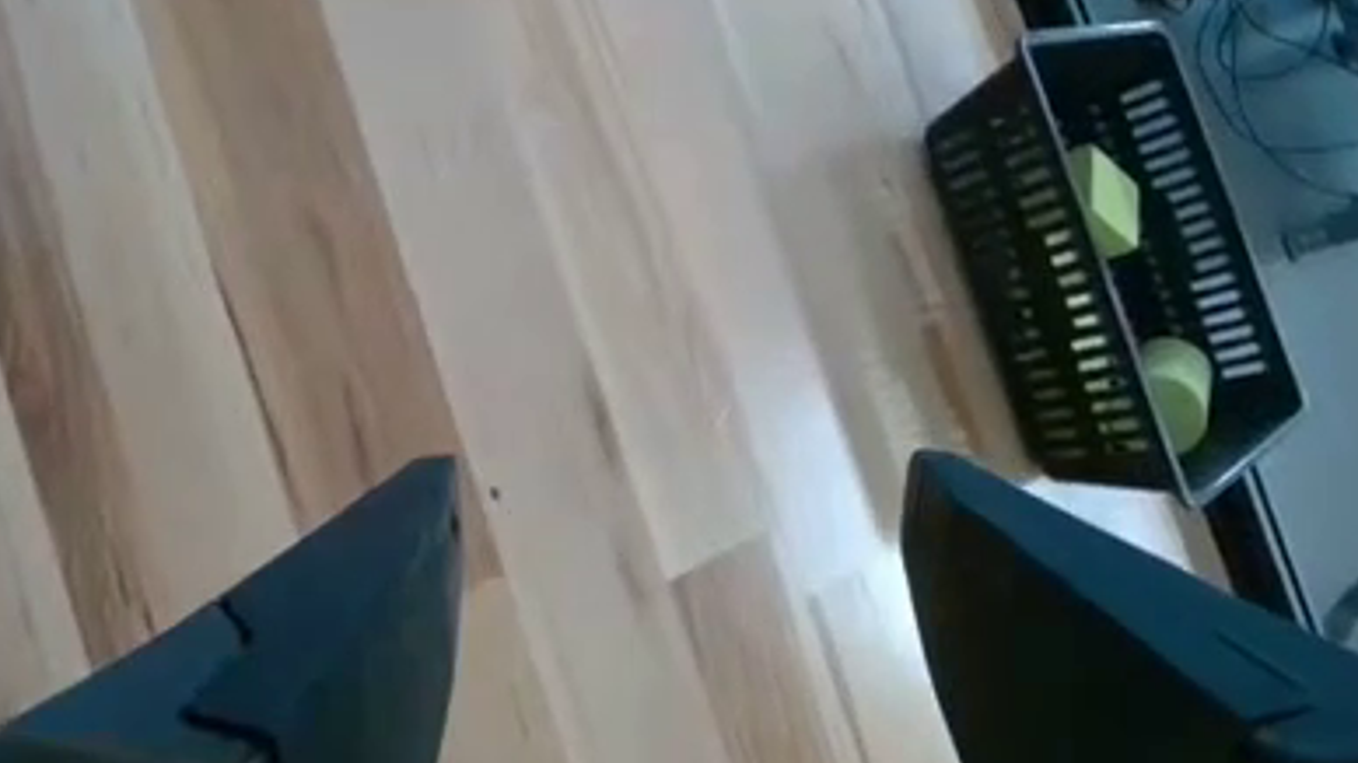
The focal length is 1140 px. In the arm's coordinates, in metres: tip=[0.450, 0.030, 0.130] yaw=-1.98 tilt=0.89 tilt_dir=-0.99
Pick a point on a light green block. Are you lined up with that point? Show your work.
Light green block: at (1121, 194)
Spot straight below the gripper: (235, 610)
Offset right in the image ≈ 0.301 m
Offset up in the image ≈ 0.162 m
Image right, in the arm's axes = (cos(yaw), sin(yaw)) = (cos(-1.98), sin(-1.98)) = (-0.398, -0.917)
Image up, in the arm's axes = (-sin(yaw), cos(yaw)) = (0.917, -0.398)
Move = offset right × image right + offset up × image up = 0.301 × (-0.398, -0.917) + 0.162 × (0.917, -0.398) = (0.029, -0.340) m
Target = tip + move = (0.450, 0.030) + (0.029, -0.340) = (0.479, -0.310) m
Length of the move = √(0.029² + (-0.340)²) = 0.341 m
Lined up (within 0.02 m)? 0.341 ≥ 0.02, so no
